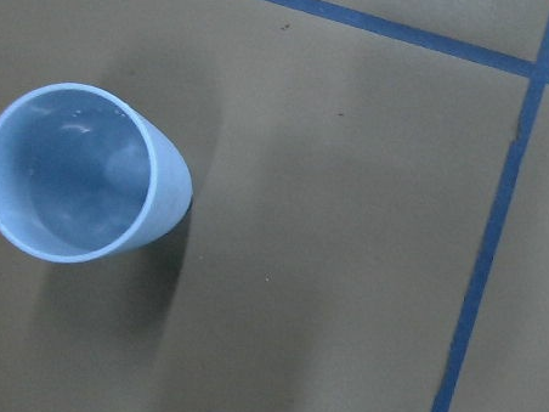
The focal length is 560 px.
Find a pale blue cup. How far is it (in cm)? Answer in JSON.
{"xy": [84, 182], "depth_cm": 31.3}
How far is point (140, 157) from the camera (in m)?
0.329
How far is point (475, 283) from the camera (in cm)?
33.9
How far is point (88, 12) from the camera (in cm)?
35.4
